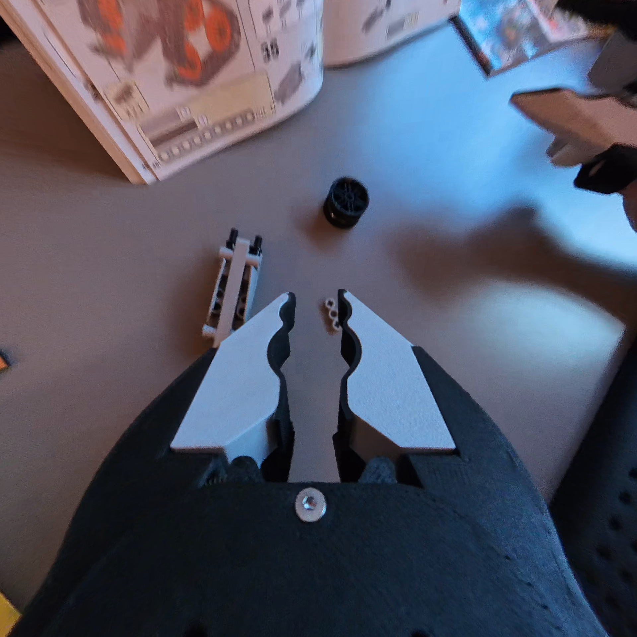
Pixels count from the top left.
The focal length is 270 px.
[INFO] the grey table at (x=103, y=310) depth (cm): 16.3
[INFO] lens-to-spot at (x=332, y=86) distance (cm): 22.9
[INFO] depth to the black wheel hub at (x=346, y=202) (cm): 19.6
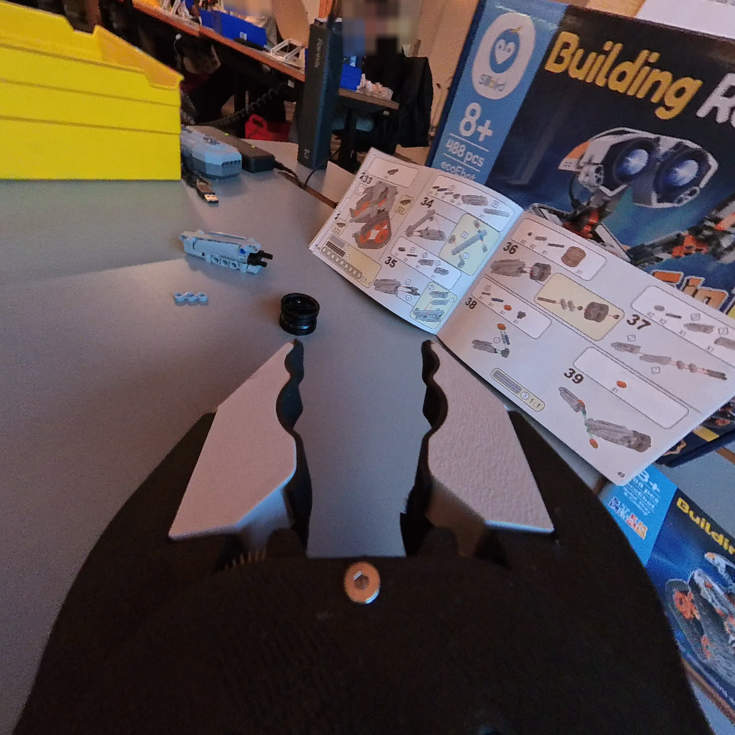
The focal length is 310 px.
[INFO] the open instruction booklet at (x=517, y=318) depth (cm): 25.0
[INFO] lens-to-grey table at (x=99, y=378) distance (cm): 17.8
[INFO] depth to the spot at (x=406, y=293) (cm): 28.4
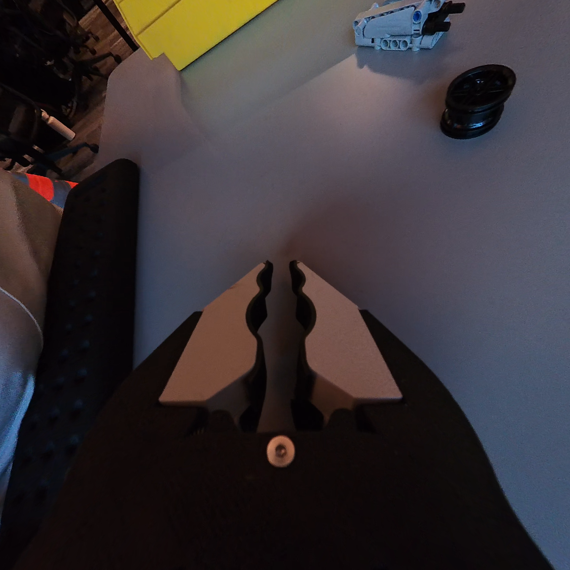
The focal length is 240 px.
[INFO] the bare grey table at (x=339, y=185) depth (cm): 17.0
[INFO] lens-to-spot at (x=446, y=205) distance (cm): 13.7
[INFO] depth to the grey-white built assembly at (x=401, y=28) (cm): 17.5
